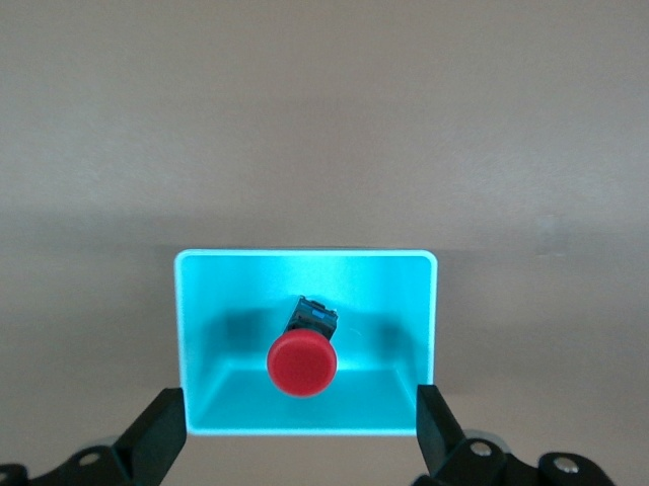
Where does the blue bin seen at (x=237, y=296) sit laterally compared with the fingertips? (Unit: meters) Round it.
0.06 to the left
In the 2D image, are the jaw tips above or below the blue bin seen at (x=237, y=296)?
Below.
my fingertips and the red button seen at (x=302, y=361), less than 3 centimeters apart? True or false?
False.
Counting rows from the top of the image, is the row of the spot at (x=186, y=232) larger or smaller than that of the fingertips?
Smaller.
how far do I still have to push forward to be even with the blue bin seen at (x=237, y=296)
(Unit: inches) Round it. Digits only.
5
